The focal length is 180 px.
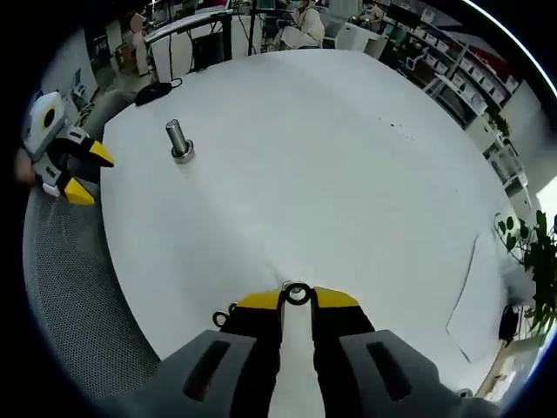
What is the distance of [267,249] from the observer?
203 millimetres

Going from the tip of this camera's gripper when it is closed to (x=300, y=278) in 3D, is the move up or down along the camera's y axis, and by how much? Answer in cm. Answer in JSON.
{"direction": "down", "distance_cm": 2.2}

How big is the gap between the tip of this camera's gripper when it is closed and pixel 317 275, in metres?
0.07

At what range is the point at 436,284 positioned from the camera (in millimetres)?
204

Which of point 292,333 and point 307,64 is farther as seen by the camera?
point 307,64

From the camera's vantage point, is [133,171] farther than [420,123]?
No

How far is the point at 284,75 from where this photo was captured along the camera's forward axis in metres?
0.39

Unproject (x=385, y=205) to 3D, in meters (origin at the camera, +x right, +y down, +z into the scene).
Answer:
(0.144, -0.004, 0.250)

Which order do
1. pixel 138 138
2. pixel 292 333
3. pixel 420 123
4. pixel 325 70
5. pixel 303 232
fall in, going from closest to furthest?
pixel 292 333 < pixel 303 232 < pixel 138 138 < pixel 420 123 < pixel 325 70

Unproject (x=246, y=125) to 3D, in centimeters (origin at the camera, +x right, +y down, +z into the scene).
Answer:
(-7.2, -13.9, 28.4)

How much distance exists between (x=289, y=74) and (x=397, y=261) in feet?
1.59

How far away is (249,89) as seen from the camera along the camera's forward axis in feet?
1.11

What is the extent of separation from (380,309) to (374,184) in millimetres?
183

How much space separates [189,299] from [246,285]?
0.07 m

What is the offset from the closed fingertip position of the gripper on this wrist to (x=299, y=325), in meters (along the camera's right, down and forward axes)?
(0.000, 0.071, 0.043)

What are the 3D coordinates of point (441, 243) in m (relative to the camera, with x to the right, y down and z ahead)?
(0.265, 0.061, 0.236)

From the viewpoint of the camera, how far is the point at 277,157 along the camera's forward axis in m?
0.26

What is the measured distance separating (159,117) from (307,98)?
1.053 ft

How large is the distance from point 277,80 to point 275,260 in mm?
406

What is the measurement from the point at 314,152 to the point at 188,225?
20.8 cm

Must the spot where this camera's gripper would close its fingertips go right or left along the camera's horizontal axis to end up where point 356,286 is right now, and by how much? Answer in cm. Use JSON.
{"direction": "right", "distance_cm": 6.8}

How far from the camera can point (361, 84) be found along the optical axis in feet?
1.40

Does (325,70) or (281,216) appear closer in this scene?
(281,216)

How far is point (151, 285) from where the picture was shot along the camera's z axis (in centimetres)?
16.2

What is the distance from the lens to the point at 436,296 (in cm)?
19.6

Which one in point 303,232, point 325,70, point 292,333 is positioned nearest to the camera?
point 292,333

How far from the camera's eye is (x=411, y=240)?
0.23 meters
